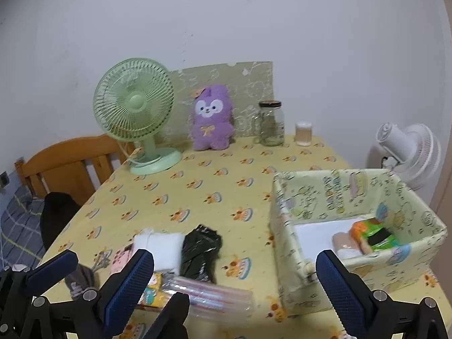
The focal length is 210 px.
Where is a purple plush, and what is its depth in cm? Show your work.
Location: (212, 130)
Endpoints: (193, 117), (230, 116)
Size in pixels = √((230 − 193)² + (117 − 116)²) = 37 px
Physical size ≈ 12.0 cm
Distance from the camera = focal length × physical size ÷ size in pixels = 210 × 12.0 ÷ 37 = 68.1 cm
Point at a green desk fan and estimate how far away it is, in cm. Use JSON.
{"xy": [134, 94], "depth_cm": 40.5}
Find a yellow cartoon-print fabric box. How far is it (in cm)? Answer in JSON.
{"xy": [305, 197], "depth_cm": 27.9}
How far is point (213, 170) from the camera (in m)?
0.53
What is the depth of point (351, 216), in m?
0.29
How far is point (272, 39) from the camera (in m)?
0.55
